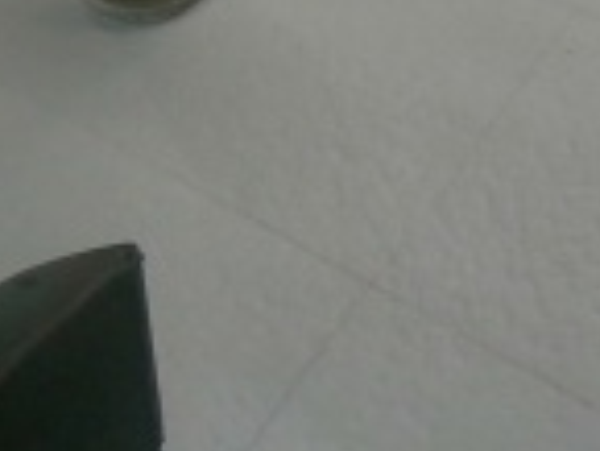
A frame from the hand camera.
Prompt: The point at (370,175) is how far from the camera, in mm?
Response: 218 mm

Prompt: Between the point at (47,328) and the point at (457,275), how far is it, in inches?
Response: 5.1 in

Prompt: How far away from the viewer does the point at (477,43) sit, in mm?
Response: 229 mm

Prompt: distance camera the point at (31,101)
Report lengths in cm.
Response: 26.4 cm

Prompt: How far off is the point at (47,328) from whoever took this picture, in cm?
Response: 7.9 cm

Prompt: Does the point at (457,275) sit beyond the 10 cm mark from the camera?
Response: Yes

